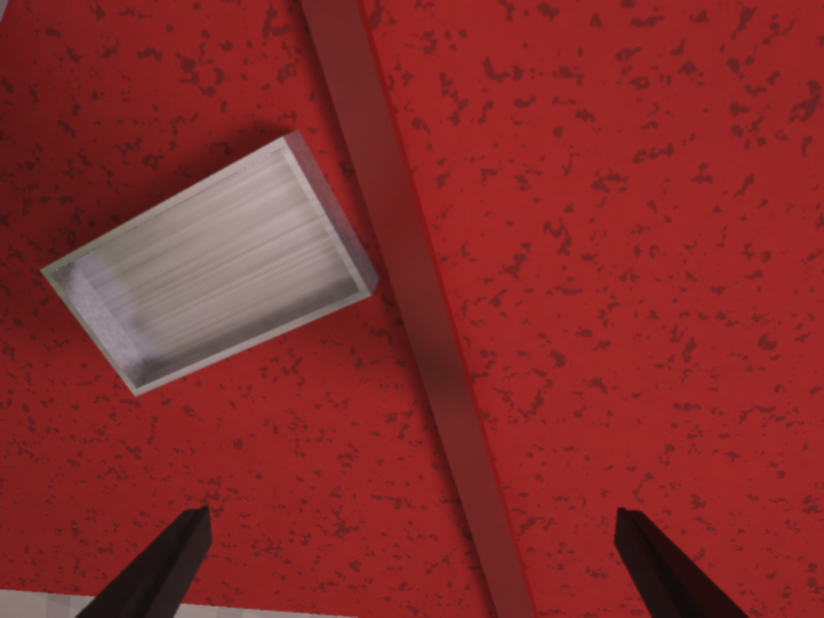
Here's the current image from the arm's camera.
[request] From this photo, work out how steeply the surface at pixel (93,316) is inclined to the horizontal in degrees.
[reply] 90 deg.
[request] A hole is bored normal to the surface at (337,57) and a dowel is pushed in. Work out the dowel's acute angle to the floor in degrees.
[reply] 90 deg.
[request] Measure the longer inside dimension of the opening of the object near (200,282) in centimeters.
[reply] 6.2 cm.
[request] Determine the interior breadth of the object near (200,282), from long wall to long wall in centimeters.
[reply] 3.2 cm.
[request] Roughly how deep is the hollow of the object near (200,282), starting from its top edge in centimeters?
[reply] 0.8 cm.
